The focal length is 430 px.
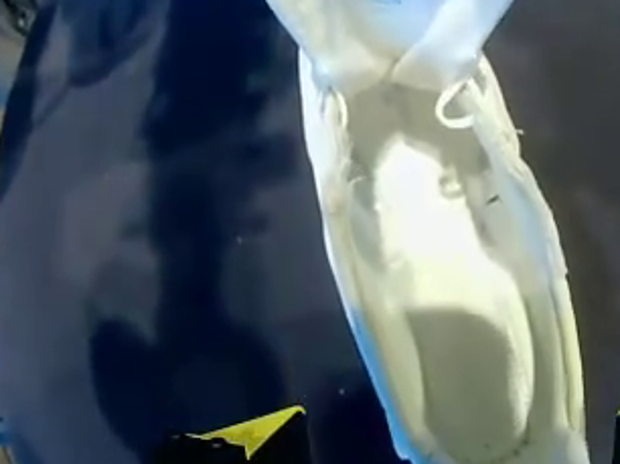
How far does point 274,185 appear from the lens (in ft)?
0.846

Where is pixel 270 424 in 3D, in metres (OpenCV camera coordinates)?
(-0.012, 0.044, 0.093)

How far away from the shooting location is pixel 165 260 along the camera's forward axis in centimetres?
27.1

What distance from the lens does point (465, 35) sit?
0.401 ft

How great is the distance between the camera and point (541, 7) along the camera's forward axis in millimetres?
237

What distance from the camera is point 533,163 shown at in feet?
0.709

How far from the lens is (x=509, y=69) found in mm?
233

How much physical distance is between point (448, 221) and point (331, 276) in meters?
0.071

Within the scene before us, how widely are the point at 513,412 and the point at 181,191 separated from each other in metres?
0.241

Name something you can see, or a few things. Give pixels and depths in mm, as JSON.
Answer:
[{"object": "shoe", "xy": [436, 232], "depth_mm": 205}]

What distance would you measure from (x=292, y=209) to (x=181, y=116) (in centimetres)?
11.9

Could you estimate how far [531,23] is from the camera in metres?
0.236

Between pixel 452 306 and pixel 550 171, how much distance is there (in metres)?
0.099

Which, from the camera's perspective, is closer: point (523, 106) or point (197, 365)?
point (523, 106)

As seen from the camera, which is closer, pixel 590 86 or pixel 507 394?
pixel 507 394

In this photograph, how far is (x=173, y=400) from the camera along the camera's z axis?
251 millimetres

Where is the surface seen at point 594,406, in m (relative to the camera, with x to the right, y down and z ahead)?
(0.147, 0.096, 0.178)
